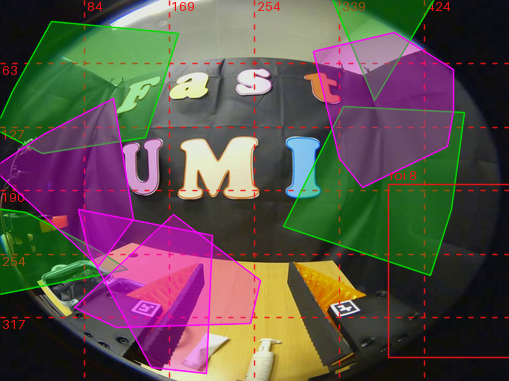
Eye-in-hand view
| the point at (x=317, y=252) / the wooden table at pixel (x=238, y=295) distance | 0.48m |
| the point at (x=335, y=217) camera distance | 0.75m |
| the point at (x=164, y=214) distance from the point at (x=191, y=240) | 0.20m |
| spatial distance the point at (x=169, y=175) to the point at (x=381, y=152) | 1.14m |
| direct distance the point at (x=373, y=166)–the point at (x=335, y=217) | 0.39m |
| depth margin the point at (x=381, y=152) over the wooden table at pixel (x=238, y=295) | 0.26m |
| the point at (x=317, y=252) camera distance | 0.76m |
